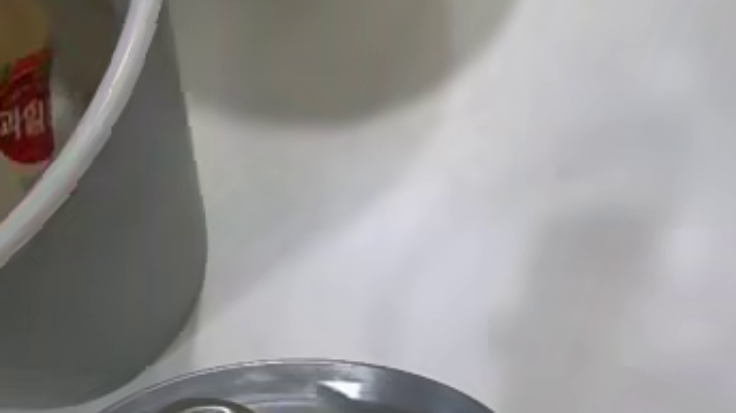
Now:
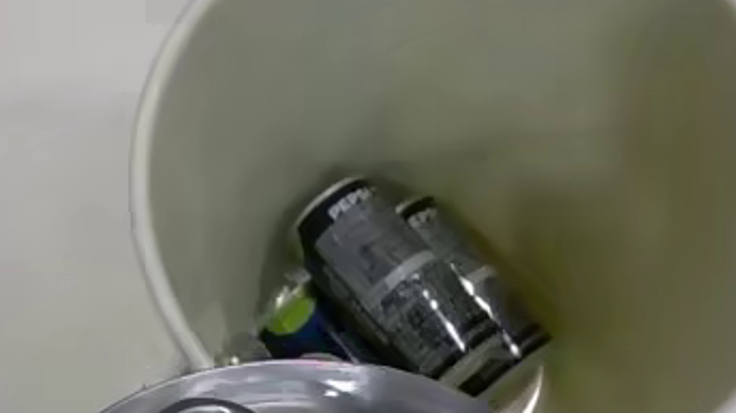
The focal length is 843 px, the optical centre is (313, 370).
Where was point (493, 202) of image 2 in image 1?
out of view
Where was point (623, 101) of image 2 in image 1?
out of view
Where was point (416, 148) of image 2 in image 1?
out of view
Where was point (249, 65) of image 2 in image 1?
out of view
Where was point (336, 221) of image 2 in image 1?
out of view
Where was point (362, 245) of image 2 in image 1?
out of view
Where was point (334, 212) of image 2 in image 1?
out of view
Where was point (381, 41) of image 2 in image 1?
out of view
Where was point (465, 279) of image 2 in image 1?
out of view
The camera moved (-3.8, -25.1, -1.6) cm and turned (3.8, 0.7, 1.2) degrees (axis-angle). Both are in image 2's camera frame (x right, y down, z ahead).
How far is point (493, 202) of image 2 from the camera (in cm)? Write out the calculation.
In image 1: out of view, so can't triangulate
Depth by eye ≈ 42.2 cm
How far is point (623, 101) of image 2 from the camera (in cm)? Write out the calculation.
In image 1: out of view, so can't triangulate
Depth by eye ≈ 32.0 cm
